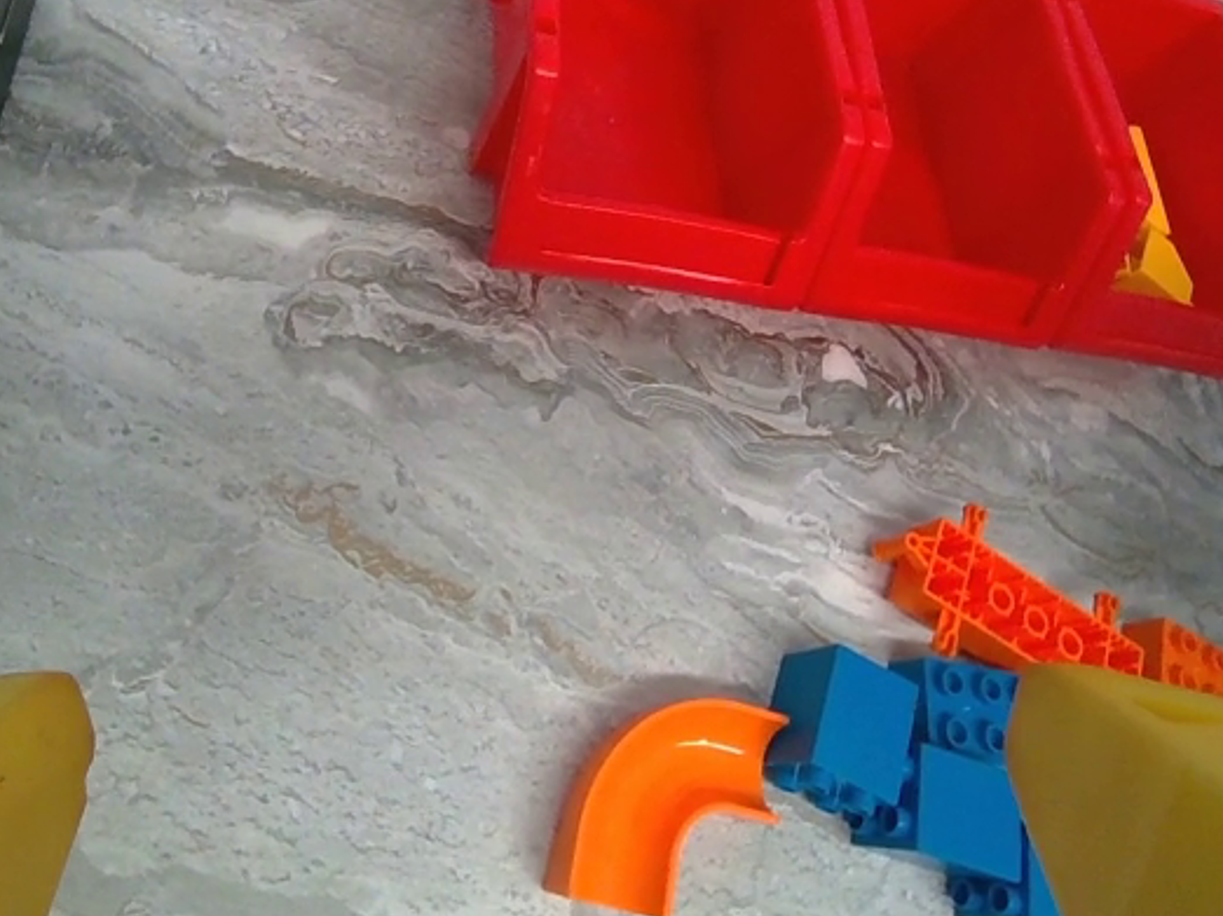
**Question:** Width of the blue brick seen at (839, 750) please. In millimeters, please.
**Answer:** It's about 36 millimeters across.

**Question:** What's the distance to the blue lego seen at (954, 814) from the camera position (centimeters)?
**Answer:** Roughly 27.9 centimeters.

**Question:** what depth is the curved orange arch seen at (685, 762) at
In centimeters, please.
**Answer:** Close to 27.9 centimeters.

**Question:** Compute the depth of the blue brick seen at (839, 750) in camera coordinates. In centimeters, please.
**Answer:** The blue brick seen at (839, 750) sits about 27.6 centimeters away.

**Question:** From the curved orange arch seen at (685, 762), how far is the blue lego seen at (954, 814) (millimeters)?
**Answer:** Estimated: 85 millimeters.

